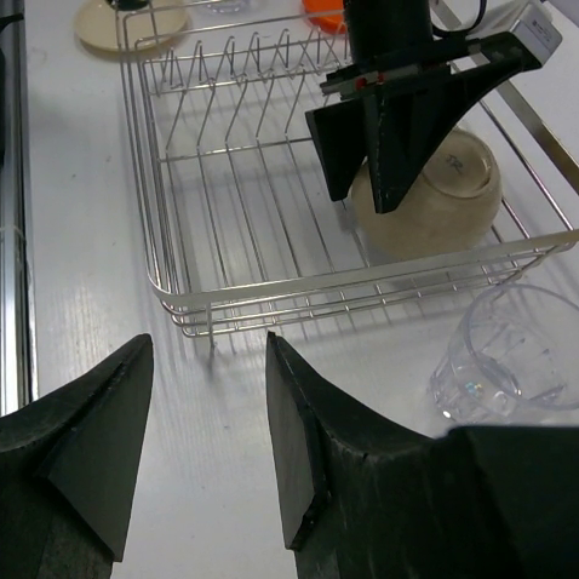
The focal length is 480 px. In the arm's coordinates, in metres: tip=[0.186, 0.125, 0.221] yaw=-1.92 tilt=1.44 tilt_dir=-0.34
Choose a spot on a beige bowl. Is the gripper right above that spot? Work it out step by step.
Beige bowl: at (447, 212)
Going straight down, the gripper lands at: (227, 480)
Offset right in the image ≈ 0.164 m
Offset up in the image ≈ 0.172 m
Image right, in the arm's axes = (cos(yaw), sin(yaw)) = (cos(-1.92), sin(-1.92)) = (-0.342, -0.940)
Image up, in the arm's axes = (-sin(yaw), cos(yaw)) = (0.940, -0.342)
Move = offset right × image right + offset up × image up = 0.164 × (-0.342, -0.940) + 0.172 × (0.940, -0.342) = (0.106, -0.213) m
Target = tip + move = (0.186, 0.125) + (0.106, -0.213) = (0.292, -0.088) m
Distance to move = √(0.106² + (-0.213)²) = 0.238 m
Lined up (within 0.02 m)? 0.238 ≥ 0.02, so no
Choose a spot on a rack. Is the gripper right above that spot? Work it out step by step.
Rack: at (251, 247)
Going straight down, the gripper lands at: (227, 480)
Offset right in the image ≈ 0.021 m
Offset up in the image ≈ 0.202 m
Image right, in the arm's axes = (cos(yaw), sin(yaw)) = (cos(-1.92), sin(-1.92)) = (-0.342, -0.940)
Image up, in the arm's axes = (-sin(yaw), cos(yaw)) = (0.940, -0.342)
Move = offset right × image right + offset up × image up = 0.021 × (-0.342, -0.940) + 0.202 × (0.940, -0.342) = (0.183, -0.089) m
Target = tip + move = (0.186, 0.125) + (0.183, -0.089) = (0.369, 0.036) m
Distance to move = √(0.183² + (-0.089)²) = 0.203 m
Lined up (within 0.02 m)? 0.203 ≥ 0.02, so no
